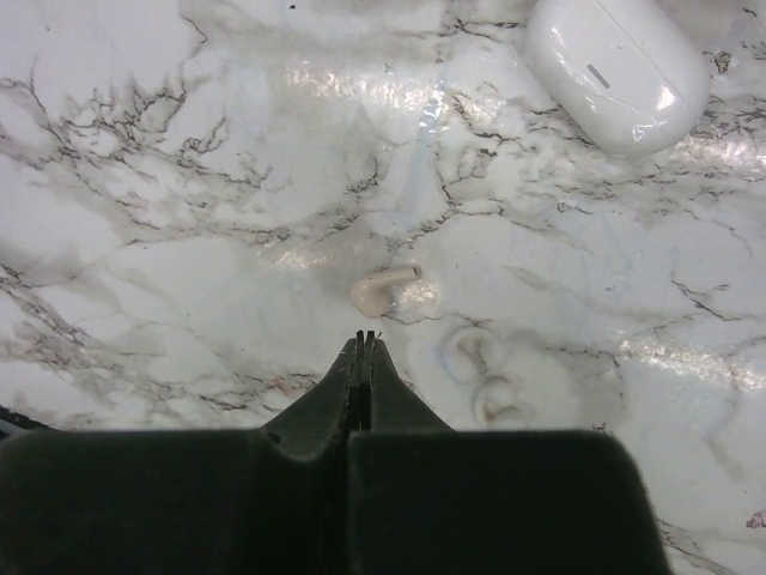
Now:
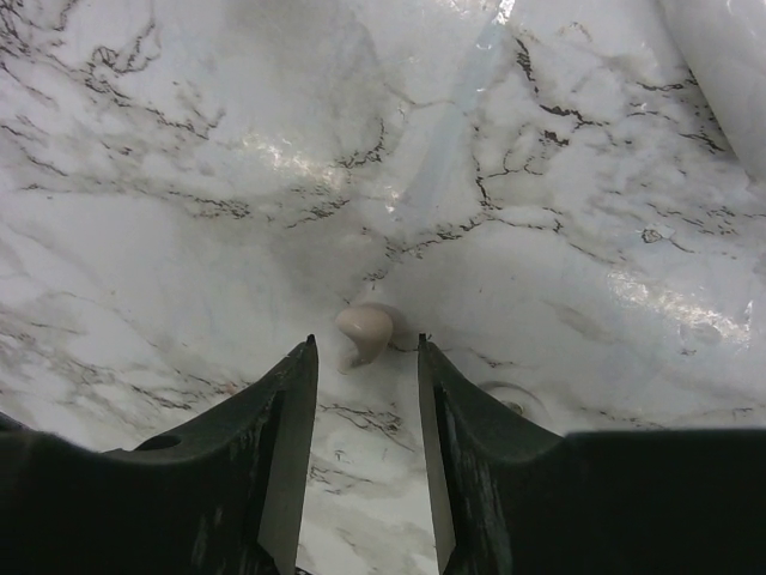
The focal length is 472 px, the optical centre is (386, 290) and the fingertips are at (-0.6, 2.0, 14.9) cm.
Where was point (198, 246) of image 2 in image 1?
[253, 266]
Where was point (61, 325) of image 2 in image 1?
[145, 350]
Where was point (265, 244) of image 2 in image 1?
[302, 257]
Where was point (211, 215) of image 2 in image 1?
[262, 241]
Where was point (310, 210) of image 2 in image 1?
[332, 226]
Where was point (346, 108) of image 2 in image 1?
[352, 153]
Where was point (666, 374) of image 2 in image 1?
[599, 308]
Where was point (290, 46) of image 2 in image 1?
[313, 120]
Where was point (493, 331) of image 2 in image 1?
[471, 296]
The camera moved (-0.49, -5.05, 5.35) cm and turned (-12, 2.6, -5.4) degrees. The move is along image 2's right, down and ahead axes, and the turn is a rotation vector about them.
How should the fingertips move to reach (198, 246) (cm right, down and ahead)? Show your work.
Same point in image 1: (253, 266)
Lens distortion: small
With the camera's turn undone = (253, 266) rotated by (12, -2.6, 5.4) degrees = (232, 149)
Disparity in y = 149 - 246 = -97 px
Pixels from centre = 149 - 290 = -141 px
Depth = (focal length * move down - pixels from centre * move ahead) / disparity = (472 * (-5.05) - (-141) * 5.35) / (-97) = (-2383.6 - (-754.35)) / (-97) = -1629.25 / (-97) = 16.8 cm
Right of the camera = (x - centre x) * depth / focal length = (198 - 386) * 16.8 / 472 = -6.7 cm
Down from the camera = (y - centre y) * depth / focal length = (246 - 290) * 16.8 / 472 = -1.6 cm
Offset = (right, down, depth) - fingertips = (-6.7, -1.6, 16.8) - (-0.6, 2.0, 14.9) = (-6.1, -3.6, 1.9) cm
Between the fingers? no
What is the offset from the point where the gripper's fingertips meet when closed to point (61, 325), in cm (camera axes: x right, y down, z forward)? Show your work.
Same point in image 1: (145, 350)
Lens distortion: small
With the camera's turn undone = (145, 350) rotated by (12, -2.6, 5.4) degrees = (117, 227)
Disparity in y = 227 - 325 = -98 px
Pixels from centre = 227 - 290 = -63 px
Depth = (focal length * move down - pixels from centre * move ahead) / disparity = (472 * (-5.05) - (-63) * 5.35) / (-98) = (-2383.6 - (-337.05)) / (-98) = -2046.55 / (-98) = 20.9 cm
Right of the camera ~ -14.6 cm
Down from the camera ~ 1.6 cm
Offset = (right, down, depth) - fingertips = (-14.6, 1.6, 20.9) - (-0.6, 2.0, 14.9) = (-14.0, -0.4, 6.0) cm
Between the fingers? no
